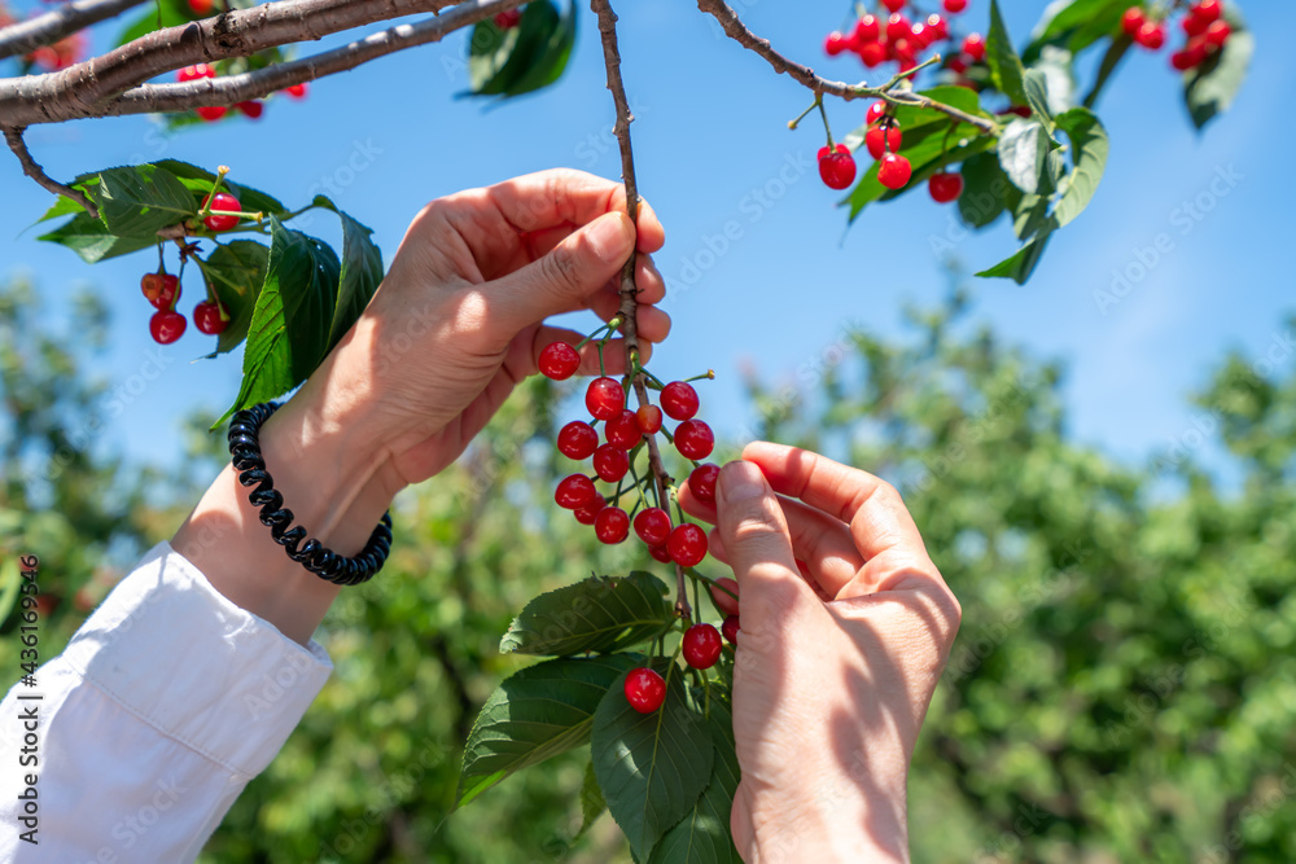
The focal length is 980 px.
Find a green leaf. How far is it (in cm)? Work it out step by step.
Location: (289, 315)
Opposite edges: (263, 400), (312, 237)
Span in pixels = sqrt((312 - 263)^2 + (400 - 237)^2) = 170 px
Real span: about 5.6 cm
Depth = focal length * real span / span in pixels = 980 * 5.6 / 170 = 32.3 cm
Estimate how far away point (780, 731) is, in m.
0.281
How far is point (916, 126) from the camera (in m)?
0.401
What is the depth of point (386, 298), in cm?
35.5
